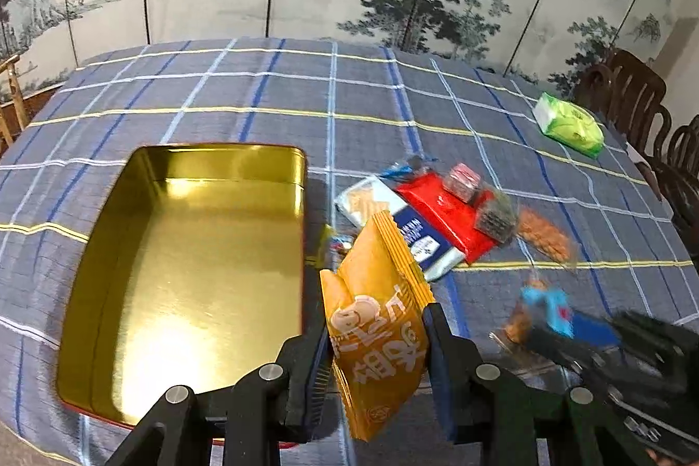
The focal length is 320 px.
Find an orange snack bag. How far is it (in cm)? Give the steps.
Pixel: (378, 293)
Opposite edges: (329, 332), (421, 318)
Apparent size = sqrt((421 - 329)^2 + (332 - 318)^2) = 93 px
Actual size ≈ 2.9 cm
Distance = focal length * actual size / apparent size = 320 * 2.9 / 93 = 10.0 cm
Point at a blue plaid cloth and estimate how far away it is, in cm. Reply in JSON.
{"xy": [357, 108], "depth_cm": 42.1}
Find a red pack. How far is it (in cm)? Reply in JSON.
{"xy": [444, 211], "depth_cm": 31.4}
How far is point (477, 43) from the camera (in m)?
1.062
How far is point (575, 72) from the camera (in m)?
1.190
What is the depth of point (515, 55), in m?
1.123
